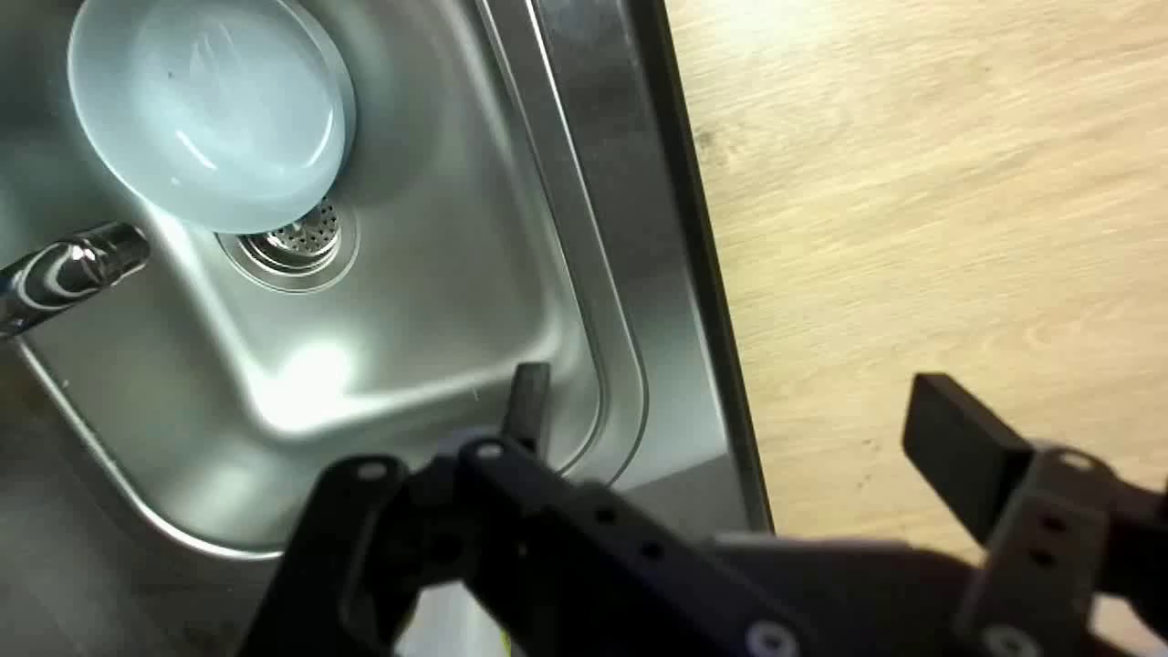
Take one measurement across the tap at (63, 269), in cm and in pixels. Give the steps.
True size: about 2.6 cm
Endpoints: (51, 244), (80, 302)
Size in the image = sqrt((80 - 51)^2 + (302 - 244)^2) = 65 px
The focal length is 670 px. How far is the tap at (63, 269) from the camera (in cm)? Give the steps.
Depth = focal length * true size / size in the image = 670 * 2.6 / 65 = 26.8 cm
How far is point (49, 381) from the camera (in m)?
0.448
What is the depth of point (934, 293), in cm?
42.8
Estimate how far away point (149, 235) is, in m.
0.546
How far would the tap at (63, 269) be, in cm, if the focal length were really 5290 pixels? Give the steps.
Depth = focal length * true size / size in the image = 5290 * 2.6 / 65 = 211.6 cm
